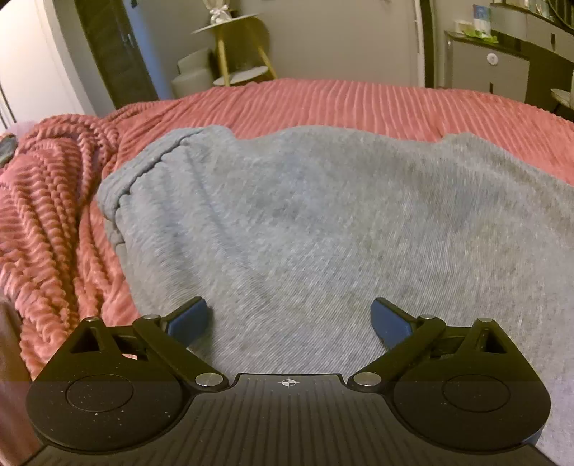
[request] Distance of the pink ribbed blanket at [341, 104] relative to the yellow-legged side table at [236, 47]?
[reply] 179.2 cm
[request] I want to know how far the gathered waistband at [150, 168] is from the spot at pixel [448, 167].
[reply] 25.8 cm
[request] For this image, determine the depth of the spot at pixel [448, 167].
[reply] 17.3 cm
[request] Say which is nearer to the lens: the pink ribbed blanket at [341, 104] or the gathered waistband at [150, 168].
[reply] the gathered waistband
